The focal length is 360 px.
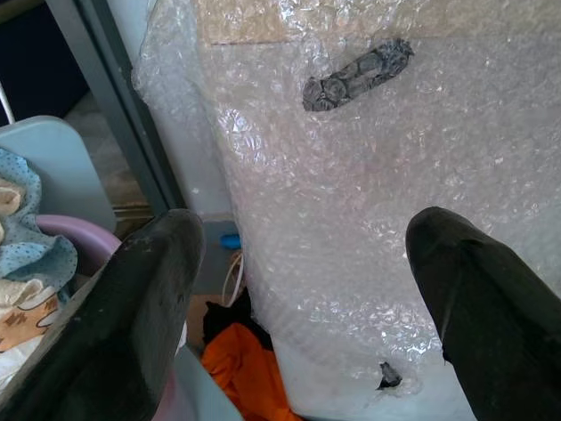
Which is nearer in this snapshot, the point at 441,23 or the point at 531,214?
the point at 441,23

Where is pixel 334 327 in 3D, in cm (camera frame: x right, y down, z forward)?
(4.3, 9.3, 28.3)

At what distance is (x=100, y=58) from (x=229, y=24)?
617mm

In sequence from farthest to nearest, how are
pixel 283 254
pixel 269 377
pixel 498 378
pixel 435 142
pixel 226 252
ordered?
pixel 226 252 → pixel 269 377 → pixel 283 254 → pixel 435 142 → pixel 498 378

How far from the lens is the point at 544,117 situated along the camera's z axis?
0.563ft

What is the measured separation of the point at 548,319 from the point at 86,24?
77.3 centimetres

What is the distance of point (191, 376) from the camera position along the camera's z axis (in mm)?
489

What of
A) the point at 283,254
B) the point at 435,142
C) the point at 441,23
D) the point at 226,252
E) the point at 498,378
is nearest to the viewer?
the point at 498,378

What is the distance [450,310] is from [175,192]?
35.60 inches

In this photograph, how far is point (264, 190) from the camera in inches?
8.92

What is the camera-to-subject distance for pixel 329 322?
0.282 metres

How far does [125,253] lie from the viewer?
0.071 meters

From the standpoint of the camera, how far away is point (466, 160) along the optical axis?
0.190 metres

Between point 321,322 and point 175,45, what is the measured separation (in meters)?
0.220

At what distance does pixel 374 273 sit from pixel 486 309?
0.604 feet

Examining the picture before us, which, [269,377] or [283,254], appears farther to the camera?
[269,377]

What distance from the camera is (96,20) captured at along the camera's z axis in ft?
2.041

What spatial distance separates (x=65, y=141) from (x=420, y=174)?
40.8 centimetres

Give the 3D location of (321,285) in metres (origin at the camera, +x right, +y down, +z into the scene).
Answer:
(0.031, 0.055, 0.262)

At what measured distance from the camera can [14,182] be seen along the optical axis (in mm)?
389

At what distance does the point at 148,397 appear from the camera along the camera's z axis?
67mm

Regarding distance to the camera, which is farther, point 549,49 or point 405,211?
point 405,211

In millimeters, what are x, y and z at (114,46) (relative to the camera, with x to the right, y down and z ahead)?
(-309, -306, 662)
